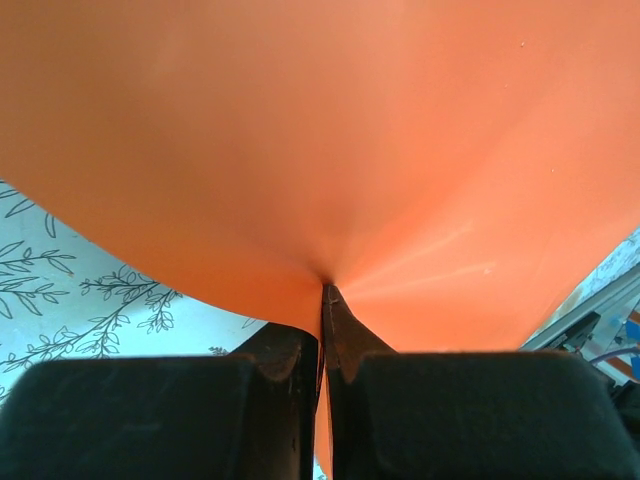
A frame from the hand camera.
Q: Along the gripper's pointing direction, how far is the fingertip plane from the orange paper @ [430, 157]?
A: Estimated 40 mm.
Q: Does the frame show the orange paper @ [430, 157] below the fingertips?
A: No.
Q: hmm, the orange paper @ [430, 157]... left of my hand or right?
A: Right, as far as I can tell.
